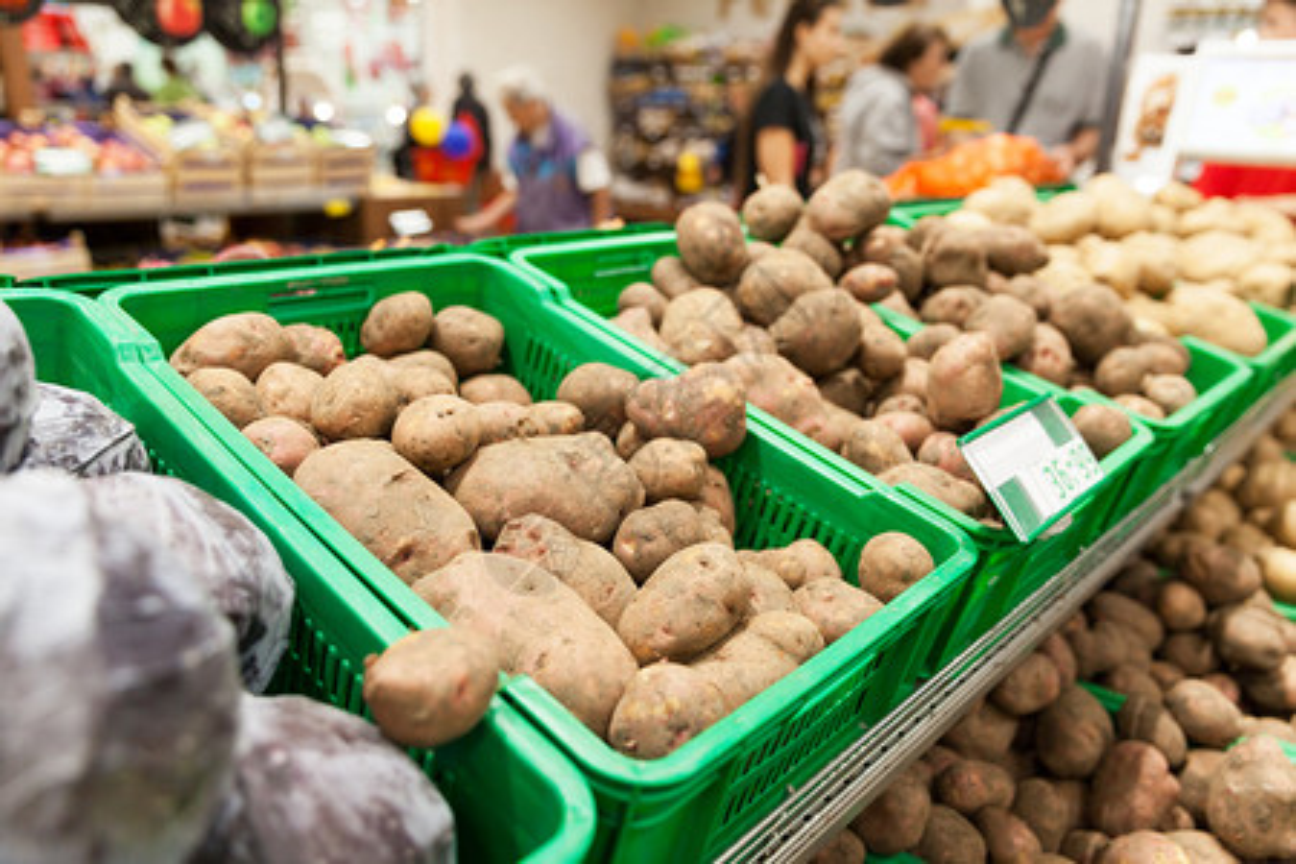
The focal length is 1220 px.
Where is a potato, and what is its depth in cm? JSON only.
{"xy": [537, 632], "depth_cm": 65.2}
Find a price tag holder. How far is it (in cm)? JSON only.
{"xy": [1032, 465], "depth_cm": 78.2}
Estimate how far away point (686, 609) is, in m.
0.691
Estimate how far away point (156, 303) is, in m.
0.828
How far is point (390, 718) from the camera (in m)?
0.536
